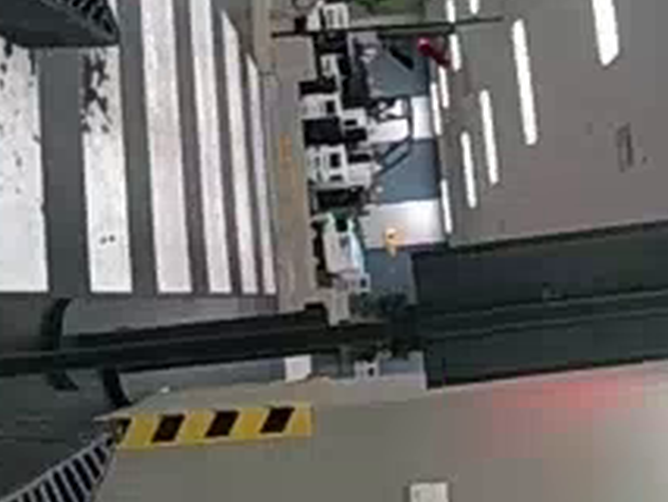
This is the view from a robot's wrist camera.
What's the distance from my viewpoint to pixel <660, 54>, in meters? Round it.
Approx. 3.46 meters.
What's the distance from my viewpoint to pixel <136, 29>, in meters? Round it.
Approx. 3.57 meters.
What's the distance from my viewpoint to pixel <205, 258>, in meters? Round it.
Approx. 4.35 meters.
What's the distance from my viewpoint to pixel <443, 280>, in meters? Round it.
Approx. 1.78 meters.
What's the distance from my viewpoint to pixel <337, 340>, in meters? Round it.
Approx. 1.74 meters.
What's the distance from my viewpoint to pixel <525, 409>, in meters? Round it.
Approx. 2.30 meters.
